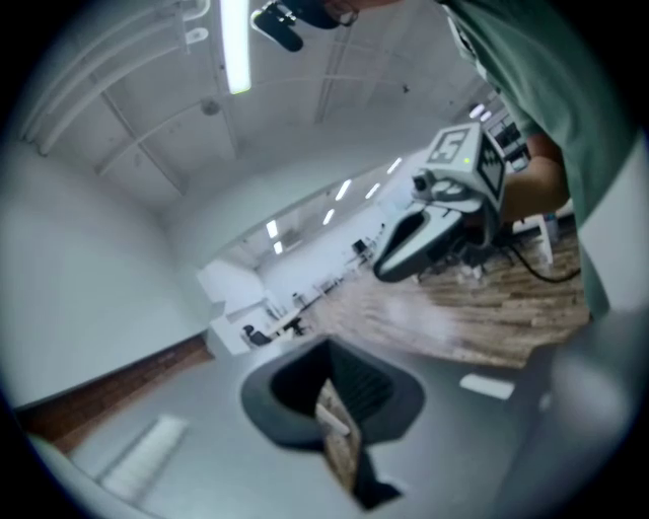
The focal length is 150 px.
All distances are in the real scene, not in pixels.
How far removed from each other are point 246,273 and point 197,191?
13.599ft

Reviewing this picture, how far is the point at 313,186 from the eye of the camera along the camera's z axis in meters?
2.160

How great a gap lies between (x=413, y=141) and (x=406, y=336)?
13.612 feet

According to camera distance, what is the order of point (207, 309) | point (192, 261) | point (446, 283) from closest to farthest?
point (207, 309) < point (192, 261) < point (446, 283)

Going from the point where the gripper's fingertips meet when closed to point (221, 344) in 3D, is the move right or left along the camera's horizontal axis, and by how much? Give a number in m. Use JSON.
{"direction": "left", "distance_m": 1.225}

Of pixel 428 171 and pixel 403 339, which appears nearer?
pixel 428 171

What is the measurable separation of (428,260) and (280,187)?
2284 mm

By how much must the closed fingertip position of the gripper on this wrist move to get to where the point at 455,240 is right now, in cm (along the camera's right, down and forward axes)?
(11.2, -6.9, 0.8)

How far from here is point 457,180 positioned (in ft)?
0.366

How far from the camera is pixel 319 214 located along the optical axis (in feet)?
19.819

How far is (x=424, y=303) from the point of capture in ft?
6.268

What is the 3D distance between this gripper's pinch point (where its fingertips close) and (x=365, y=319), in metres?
2.961

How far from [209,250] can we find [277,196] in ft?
3.844

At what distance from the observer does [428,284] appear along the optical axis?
2.227 metres

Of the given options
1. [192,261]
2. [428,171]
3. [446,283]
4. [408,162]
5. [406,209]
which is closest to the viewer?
[428,171]

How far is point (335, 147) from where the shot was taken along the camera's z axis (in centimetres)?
232.5

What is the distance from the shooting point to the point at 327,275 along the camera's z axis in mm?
6606

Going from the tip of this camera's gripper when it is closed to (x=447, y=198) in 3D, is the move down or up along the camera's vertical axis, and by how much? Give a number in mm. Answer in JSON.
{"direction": "up", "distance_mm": 114}

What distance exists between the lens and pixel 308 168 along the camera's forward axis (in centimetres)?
216.6

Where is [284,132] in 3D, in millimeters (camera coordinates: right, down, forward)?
(-733, -2143, 2105)

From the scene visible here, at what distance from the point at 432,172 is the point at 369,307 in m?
3.261

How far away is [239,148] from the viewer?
1896 mm

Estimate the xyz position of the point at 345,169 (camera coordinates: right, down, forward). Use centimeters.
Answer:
(30.0, -148.8, 234.6)

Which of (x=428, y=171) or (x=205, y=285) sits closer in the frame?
(x=428, y=171)

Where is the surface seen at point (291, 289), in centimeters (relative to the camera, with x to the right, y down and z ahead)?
(-151.6, 133.9, 623.8)

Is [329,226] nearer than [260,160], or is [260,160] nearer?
[260,160]

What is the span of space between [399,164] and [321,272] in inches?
215.40
